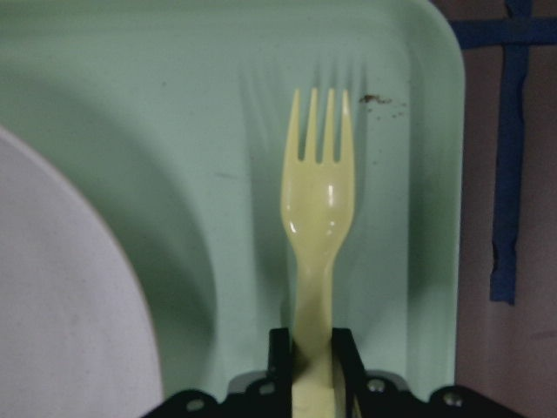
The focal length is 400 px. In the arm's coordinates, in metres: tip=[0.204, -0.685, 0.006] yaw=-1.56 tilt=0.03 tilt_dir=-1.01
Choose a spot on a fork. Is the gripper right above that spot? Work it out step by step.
Fork: pixel (318, 185)
Spot straight below the gripper: (310, 355)
Offset right in the picture ≈ 0.003 m
Offset up in the picture ≈ 0.068 m
Picture right, in the arm's axes = (cos(yaw), sin(yaw)) = (cos(-1.56), sin(-1.56)) = (0.011, -1.000)
Picture up, in the arm's axes = (-sin(yaw), cos(yaw)) = (1.000, 0.011)
Move = offset right × picture right + offset up × picture up = 0.003 × (0.011, -1.000) + 0.068 × (1.000, 0.011) = (0.068, -0.002) m
New position = tip + move = (0.204, -0.685) + (0.068, -0.002) = (0.272, -0.687) m
Length of the move = √(0.068² + (-0.002)²) = 0.068 m
Lined up (within 0.02 m)? 0.068 ≥ 0.02, so no
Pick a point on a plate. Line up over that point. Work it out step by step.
Plate: pixel (78, 348)
Spot straight below the gripper: (310, 355)
Offset right in the picture ≈ -0.090 m
Offset up in the picture ≈ 0.006 m
Picture right, in the arm's axes = (cos(yaw), sin(yaw)) = (cos(-1.56), sin(-1.56)) = (0.011, -1.000)
Picture up, in the arm's axes = (-sin(yaw), cos(yaw)) = (1.000, 0.011)
Move = offset right × picture right + offset up × picture up = -0.090 × (0.011, -1.000) + 0.006 × (1.000, 0.011) = (0.005, 0.090) m
New position = tip + move = (0.204, -0.685) + (0.005, 0.090) = (0.209, -0.595) m
Length of the move = √(0.005² + 0.090²) = 0.090 m
Lined up before the move (within 0.02 m)? 0.090 ≥ 0.02, so no
